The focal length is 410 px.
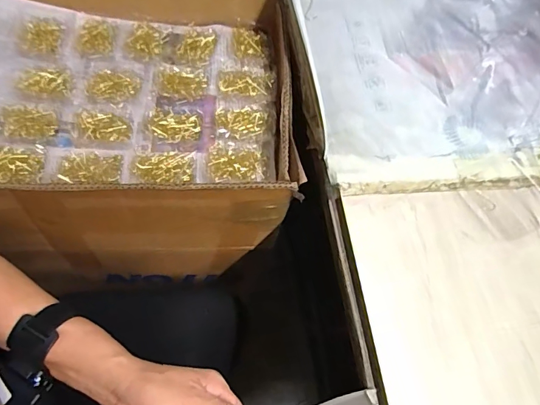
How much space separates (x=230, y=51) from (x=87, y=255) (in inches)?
13.35

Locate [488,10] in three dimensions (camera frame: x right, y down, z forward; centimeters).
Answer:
(25.8, -22.7, 56.7)

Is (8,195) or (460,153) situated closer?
(8,195)

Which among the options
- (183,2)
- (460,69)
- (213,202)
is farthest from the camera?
(183,2)

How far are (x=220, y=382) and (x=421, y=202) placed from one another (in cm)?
26.5

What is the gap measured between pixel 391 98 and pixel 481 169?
0.12m

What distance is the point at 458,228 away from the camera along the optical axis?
42.7 centimetres

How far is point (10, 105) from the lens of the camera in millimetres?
473

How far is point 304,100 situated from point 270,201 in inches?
4.83

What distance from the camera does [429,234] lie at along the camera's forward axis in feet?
1.38

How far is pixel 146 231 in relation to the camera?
48.9cm

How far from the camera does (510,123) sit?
50.0 centimetres

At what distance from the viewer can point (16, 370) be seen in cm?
30.8

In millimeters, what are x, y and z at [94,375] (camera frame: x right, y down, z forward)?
(-139, 137, 299)

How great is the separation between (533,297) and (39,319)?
43.3 centimetres

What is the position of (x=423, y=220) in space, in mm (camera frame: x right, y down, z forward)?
(148, 20, 428)

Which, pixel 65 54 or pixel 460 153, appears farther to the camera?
pixel 65 54

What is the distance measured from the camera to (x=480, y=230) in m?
0.43

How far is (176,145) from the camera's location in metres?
0.49

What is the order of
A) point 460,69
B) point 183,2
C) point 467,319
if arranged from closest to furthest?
point 467,319 < point 460,69 < point 183,2

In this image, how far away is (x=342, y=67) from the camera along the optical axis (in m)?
0.50

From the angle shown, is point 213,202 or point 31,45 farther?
point 31,45

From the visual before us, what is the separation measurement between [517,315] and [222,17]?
1.675 ft
